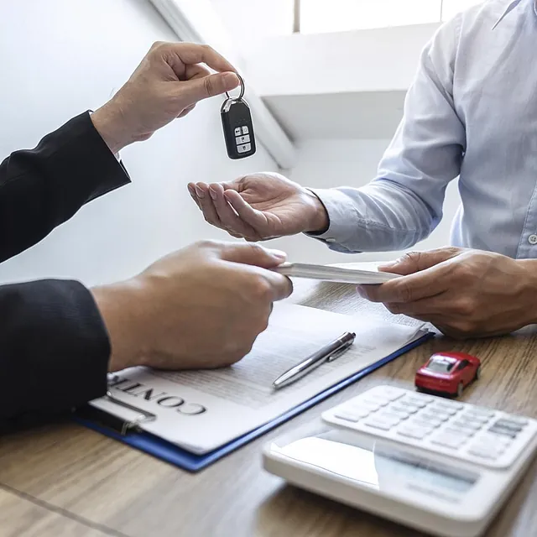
Which is the more distant of the surface at 220,436 and the silver pen at pixel 315,360?
silver pen at pixel 315,360
What's the camera depth reading for the surface at 491,32? (in m)
1.16
Estimate the camera's range to the blue clipboard. (in m)
0.63
what depth is the paper document at pixel 252,378 at
(in m)
0.75
Which is the more distant of the clipboard clip at pixel 116,419 and the car key fob at pixel 237,126?
car key fob
